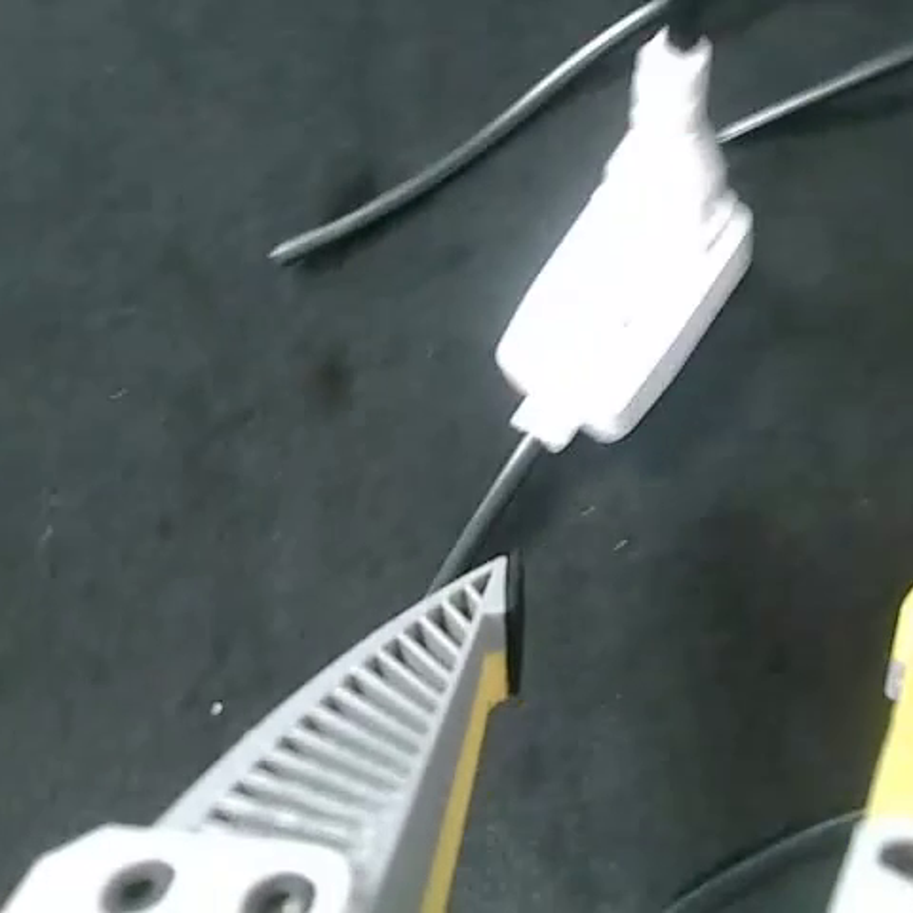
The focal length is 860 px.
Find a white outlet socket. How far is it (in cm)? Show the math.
Position in the image: (628, 305)
Edge pixels: (576, 221), (729, 294)
Apparent size = √((729 - 576)² + (294 - 221)²) = 170 px
Actual size ≈ 3.3 cm
Depth = focal length · actual size / apparent size = 860 · 3.3 / 170 = 16.7 cm
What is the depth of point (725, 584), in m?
0.16
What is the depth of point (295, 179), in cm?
21.1
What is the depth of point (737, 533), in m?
0.16
